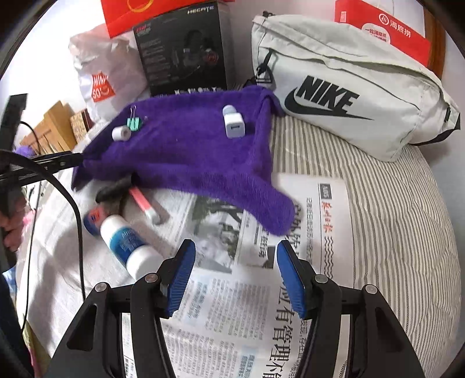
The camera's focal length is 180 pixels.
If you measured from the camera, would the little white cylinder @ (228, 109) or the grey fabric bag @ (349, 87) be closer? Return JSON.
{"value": "grey fabric bag"}
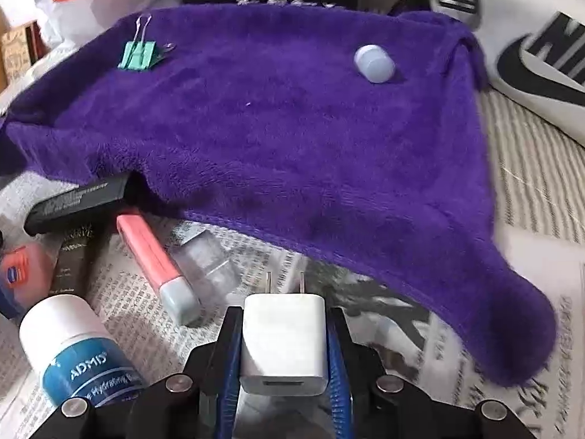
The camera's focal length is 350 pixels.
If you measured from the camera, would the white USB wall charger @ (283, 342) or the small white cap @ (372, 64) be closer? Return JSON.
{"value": "white USB wall charger"}
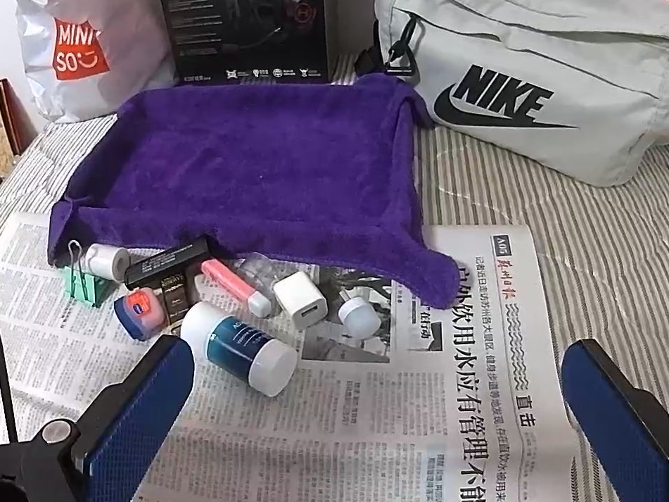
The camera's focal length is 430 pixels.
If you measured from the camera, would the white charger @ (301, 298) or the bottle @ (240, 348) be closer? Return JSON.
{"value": "bottle"}
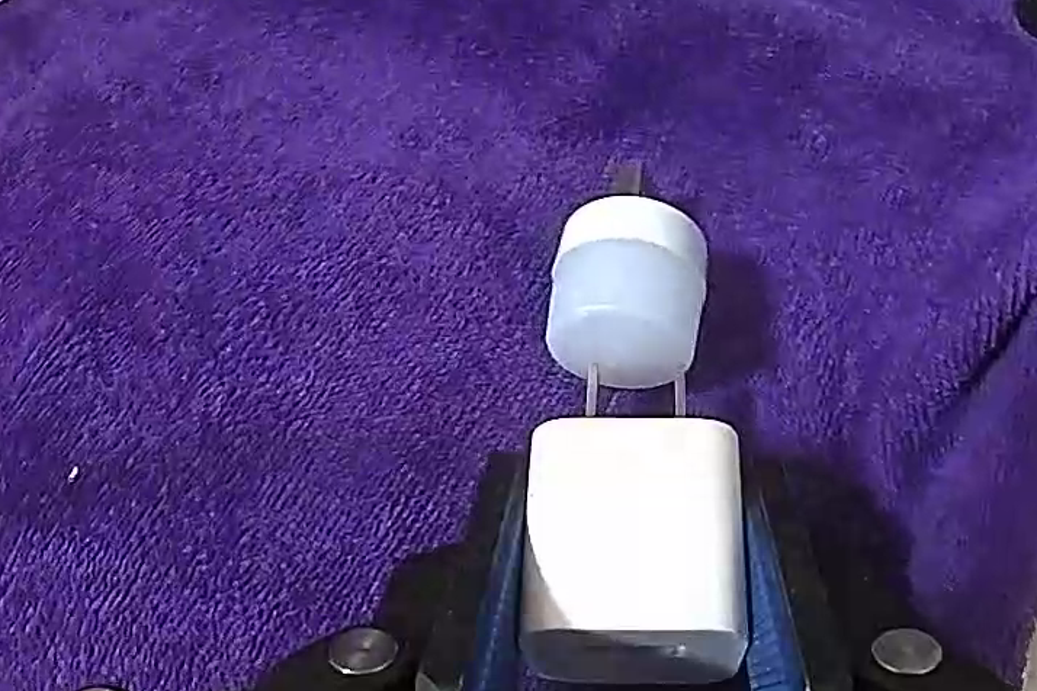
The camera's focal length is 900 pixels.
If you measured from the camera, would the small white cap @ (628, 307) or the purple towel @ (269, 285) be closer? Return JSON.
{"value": "small white cap"}
